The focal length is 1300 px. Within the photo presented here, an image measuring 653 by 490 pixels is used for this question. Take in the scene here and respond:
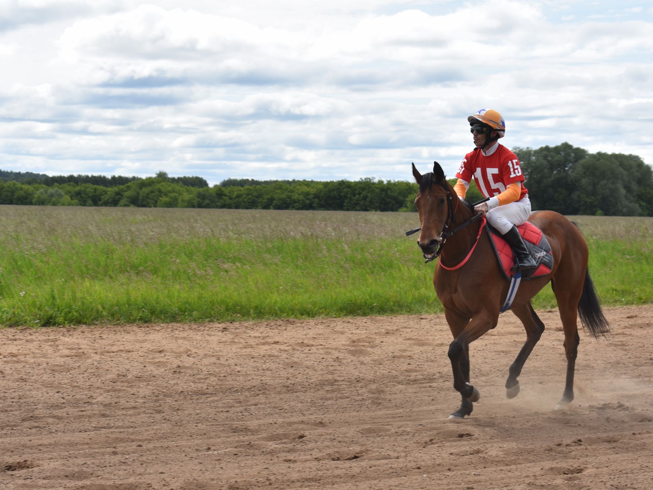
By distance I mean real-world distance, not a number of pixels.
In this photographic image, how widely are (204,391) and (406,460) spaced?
420 cm

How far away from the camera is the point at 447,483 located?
805 cm

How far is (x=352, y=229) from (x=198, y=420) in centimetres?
2747

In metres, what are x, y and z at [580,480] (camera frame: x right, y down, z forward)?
(1.59, 1.47, 8.11)

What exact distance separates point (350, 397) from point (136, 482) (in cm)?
450

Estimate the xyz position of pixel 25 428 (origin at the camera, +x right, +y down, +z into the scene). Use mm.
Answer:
(-2371, 1450, 10264)

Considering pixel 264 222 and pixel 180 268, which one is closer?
pixel 180 268

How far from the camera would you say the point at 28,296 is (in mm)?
19792

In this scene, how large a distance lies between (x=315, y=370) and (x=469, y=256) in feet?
11.4

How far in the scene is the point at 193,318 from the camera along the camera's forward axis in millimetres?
19769

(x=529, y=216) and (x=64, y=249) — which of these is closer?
(x=529, y=216)

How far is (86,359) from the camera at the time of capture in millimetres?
14791

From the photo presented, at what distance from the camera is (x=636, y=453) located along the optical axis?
9.20 meters

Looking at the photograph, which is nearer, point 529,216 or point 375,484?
point 375,484

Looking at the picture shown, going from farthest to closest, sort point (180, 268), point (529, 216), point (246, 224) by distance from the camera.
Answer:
1. point (246, 224)
2. point (180, 268)
3. point (529, 216)

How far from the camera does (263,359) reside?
49.9ft

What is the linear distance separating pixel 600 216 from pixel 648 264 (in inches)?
1845

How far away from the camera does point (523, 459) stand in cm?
901

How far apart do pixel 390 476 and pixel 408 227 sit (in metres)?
38.0

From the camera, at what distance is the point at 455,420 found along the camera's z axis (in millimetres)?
10819

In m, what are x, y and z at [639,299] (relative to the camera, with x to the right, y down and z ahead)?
(5.82, 1.02, 24.07)

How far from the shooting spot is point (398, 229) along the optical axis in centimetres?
4207

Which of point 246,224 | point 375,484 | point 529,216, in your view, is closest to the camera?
point 375,484
